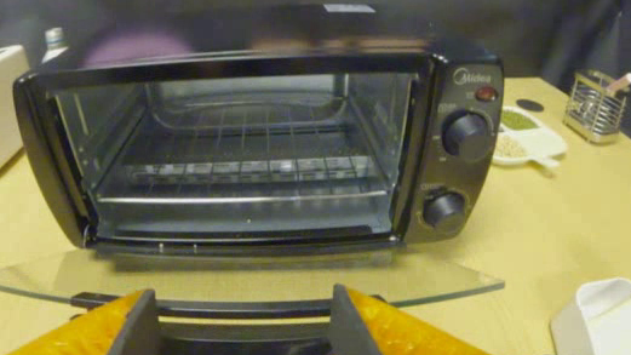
Prompt: I'd like the distance from the camera to the wooden table at (x=567, y=235). Reply in plain English.
Response: The camera sees the wooden table at (x=567, y=235) at a depth of 36.1 cm.

Prompt: Give me the depth of the small white dish at (x=528, y=141). Reply in plain English.
Response: The estimated depth of the small white dish at (x=528, y=141) from the camera is 50.2 cm.

Prompt: How far is the point at (x=437, y=318) from where the picture was taken? Reply in plain English.
Response: Looking through the camera, the point at (x=437, y=318) is about 28.3 cm away.

Prompt: What's the distance to the point at (x=435, y=285) from the camera position? Reply in plain English.
Response: The point at (x=435, y=285) sits 31.3 cm from the camera.

Prompt: Need the farther of the point at (x=109, y=230) and the point at (x=317, y=70) from the camera. Reply in plain English.
Response: From the camera's viewpoint, the farther of the point at (x=109, y=230) and the point at (x=317, y=70) is the point at (x=109, y=230).

Prompt: Which object lies further away from the lens, the point at (x=236, y=4) or the point at (x=344, y=200)? Reply in plain English.
Response: Looking at the point at (x=236, y=4) and the point at (x=344, y=200), the one further back is the point at (x=236, y=4).

Prompt: What is the distance between the camera and the point at (x=400, y=232)? Reply in plain English.
Response: The depth of the point at (x=400, y=232) is 31.5 cm.

